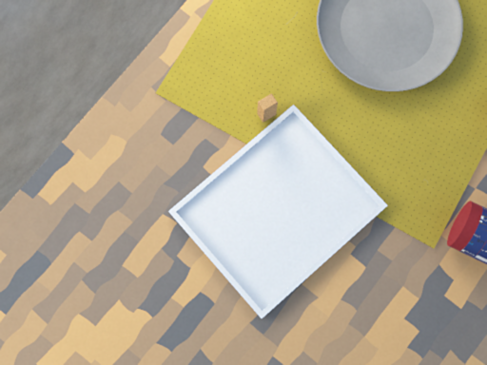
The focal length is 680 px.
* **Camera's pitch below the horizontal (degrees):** 79°
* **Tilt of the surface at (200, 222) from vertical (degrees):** 90°
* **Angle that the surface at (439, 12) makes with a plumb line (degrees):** 72°
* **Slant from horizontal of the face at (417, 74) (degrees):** 21°
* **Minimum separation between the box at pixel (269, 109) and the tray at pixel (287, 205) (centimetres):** 0.7 centimeters
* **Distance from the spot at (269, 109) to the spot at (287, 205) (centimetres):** 13.3 centimeters
